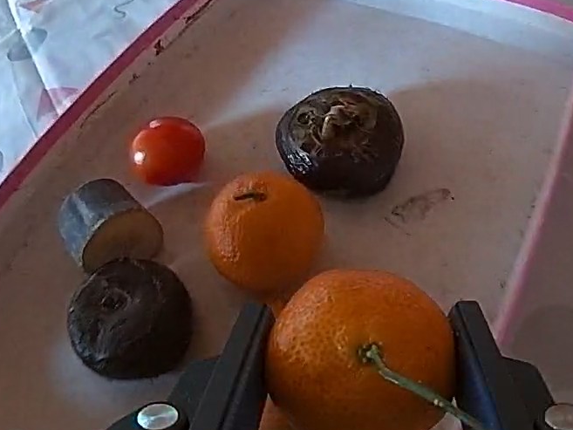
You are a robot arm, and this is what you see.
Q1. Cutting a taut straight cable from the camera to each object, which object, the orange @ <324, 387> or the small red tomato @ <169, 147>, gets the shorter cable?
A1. the orange

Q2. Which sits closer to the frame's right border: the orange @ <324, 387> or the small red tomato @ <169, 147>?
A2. the orange

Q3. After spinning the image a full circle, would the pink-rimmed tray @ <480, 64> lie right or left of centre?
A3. right

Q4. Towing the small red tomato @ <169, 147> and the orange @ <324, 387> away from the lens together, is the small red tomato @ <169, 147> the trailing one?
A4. no

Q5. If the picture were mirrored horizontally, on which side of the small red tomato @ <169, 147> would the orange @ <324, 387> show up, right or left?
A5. left

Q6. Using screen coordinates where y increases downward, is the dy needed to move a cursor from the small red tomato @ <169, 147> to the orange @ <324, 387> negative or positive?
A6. positive

